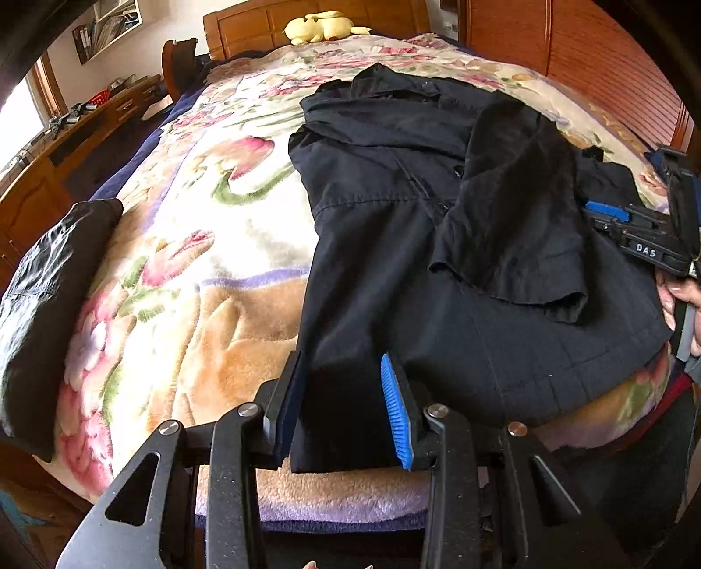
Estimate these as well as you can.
Input: Report the depth value at point (208, 299). In cm, please.
Output: 16.5
Input: What depth would a depth sensor at the camera report for point (532, 127)? In cm, please.
Output: 29.7
Input: Which is at less depth: point (407, 226) or point (362, 371)?
Output: point (362, 371)
Input: Checking: how far is point (353, 73) from my camera right now? In cm, please.
Output: 57.7
Input: how far away is point (319, 156) from the camera in this shot
In cm, please.
Output: 24.3
Input: distance from point (353, 73) to point (470, 313)? In cm, please.
Output: 77.4
Input: Depth reading at point (470, 313)? In cm, please.
Output: 13.3
